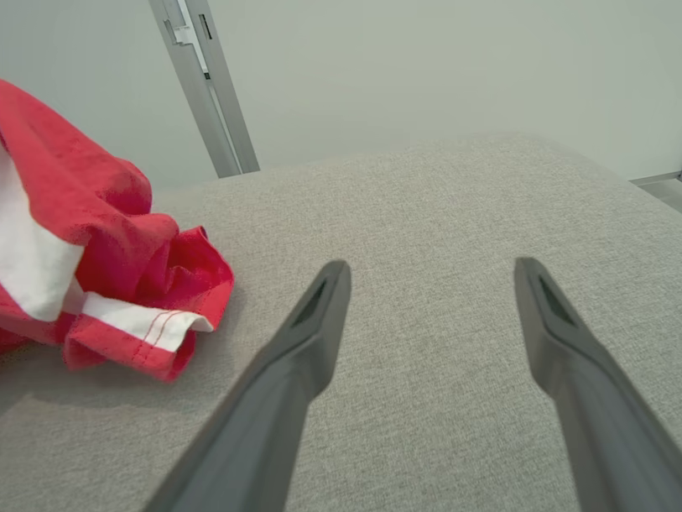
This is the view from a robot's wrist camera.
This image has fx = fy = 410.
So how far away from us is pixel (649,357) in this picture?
20.0 cm.
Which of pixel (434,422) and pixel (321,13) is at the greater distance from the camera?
Pixel (321,13).
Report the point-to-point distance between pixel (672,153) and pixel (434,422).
104.1 cm.
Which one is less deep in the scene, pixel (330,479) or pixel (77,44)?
Pixel (330,479).
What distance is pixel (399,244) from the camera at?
30.8 cm.
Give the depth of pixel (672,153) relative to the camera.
84.8 cm.
